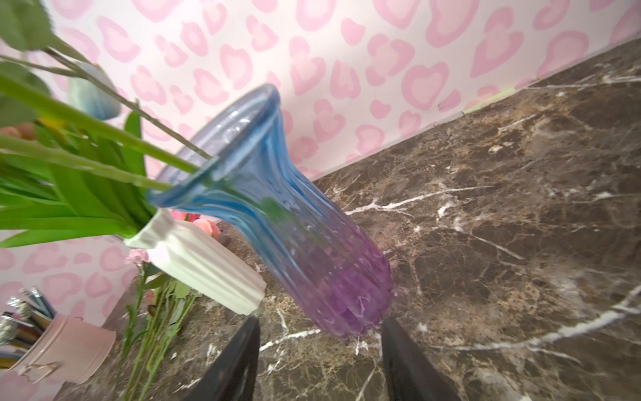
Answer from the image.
**Report the depth value at the spot at [413, 335]. Report lengths in cm. Roughly is fine. Leave out the unit.**
21

**How far away from the viewer does the purple-blue vase at [312, 250] sit? Report lengths in cm. Roughly is fine. Leave out the unit.**
17

**Estimate, in the real 3D scene, the distance from the purple-blue vase at [312, 250] to the spot at [124, 370]. Report lengths in cm. Roughly is fine. Leave out the unit.**
49

**Tell me the distance between the spot at [529, 44] and the spot at [233, 167]. Report lengths in cm. Roughly is fine. Leave out the unit.**
47

**Is the spot at [124, 370] farther from the camera than the spot at [529, 44]?**
yes

**I'd like the distance from the camera to the spot at [124, 362]. Report lengths in cm. Roughly is fine. Leave out the unit.**
42

**The spot at [208, 83] is less than 20 cm from camera, true?**
no

